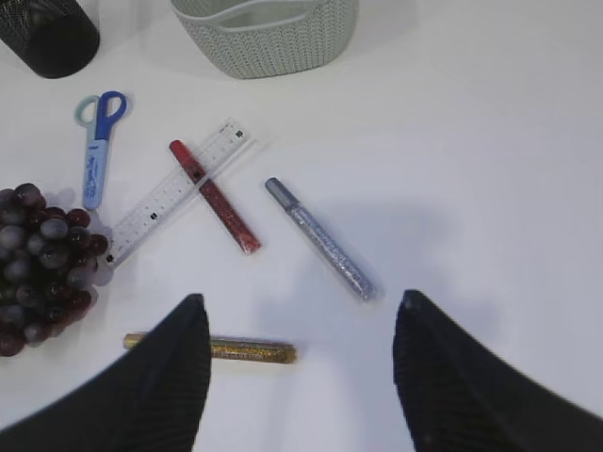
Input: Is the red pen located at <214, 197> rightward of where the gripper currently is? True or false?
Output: false
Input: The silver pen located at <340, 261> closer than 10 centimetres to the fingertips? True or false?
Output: false
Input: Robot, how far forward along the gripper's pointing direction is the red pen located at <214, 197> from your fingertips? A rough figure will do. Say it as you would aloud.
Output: twenty-five centimetres
